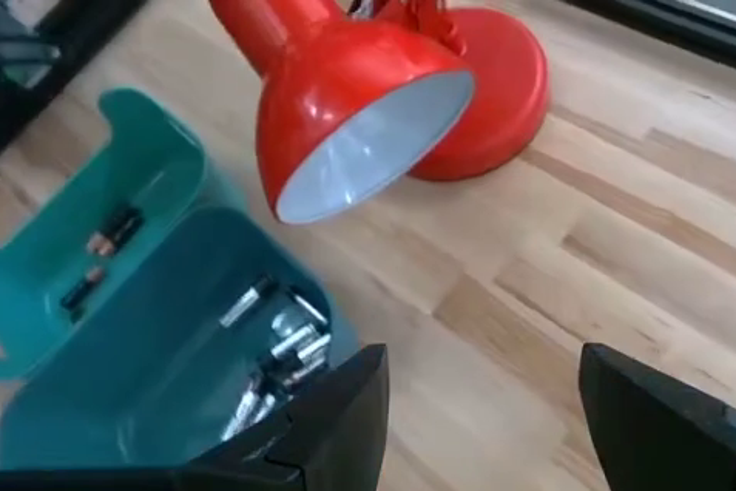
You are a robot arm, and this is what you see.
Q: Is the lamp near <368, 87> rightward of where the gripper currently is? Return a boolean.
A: false
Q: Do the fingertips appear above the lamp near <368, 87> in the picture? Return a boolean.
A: false
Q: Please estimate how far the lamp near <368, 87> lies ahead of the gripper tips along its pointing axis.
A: 122mm
